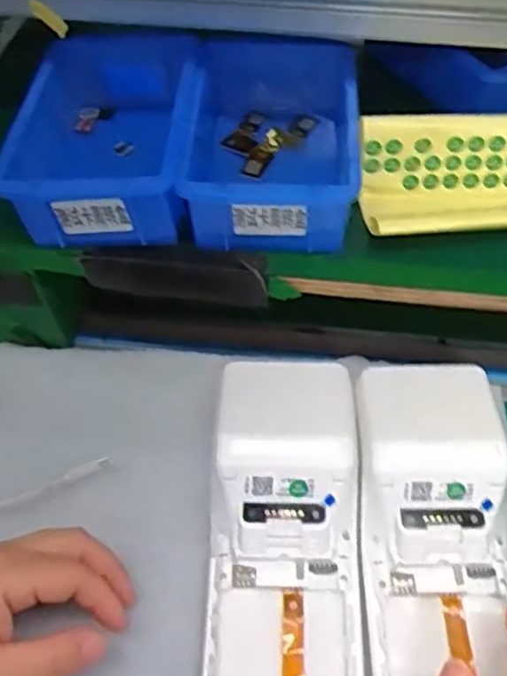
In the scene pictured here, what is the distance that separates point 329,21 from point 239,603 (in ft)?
1.097

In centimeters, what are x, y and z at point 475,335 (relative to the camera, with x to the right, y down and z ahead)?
(15.9, -0.2, 50.6)

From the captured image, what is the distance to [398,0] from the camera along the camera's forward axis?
393 millimetres

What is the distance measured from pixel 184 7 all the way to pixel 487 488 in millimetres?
331

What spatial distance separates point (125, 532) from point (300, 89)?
299 millimetres

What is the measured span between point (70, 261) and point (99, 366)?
0.333 ft

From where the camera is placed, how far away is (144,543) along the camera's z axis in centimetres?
42.1

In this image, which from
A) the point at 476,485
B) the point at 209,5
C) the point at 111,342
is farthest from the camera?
the point at 111,342

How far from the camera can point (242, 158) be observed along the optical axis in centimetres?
44.2

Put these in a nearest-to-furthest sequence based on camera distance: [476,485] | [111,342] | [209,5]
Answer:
[476,485]
[209,5]
[111,342]

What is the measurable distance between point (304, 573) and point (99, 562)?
107mm

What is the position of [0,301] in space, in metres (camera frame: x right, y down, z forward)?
(-0.163, -0.024, 0.463)

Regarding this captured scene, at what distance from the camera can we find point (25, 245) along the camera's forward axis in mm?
421

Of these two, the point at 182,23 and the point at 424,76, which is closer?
the point at 182,23

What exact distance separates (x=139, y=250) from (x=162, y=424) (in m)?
0.115

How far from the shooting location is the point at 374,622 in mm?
380

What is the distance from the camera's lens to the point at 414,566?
38.3cm

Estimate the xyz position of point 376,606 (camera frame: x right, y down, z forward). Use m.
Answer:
(0.065, 0.138, 0.383)

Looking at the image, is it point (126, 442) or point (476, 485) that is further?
point (126, 442)

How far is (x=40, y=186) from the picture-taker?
0.365 m

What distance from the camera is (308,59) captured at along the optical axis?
1.442ft

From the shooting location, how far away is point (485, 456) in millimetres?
372

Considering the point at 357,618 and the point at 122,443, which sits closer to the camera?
the point at 357,618
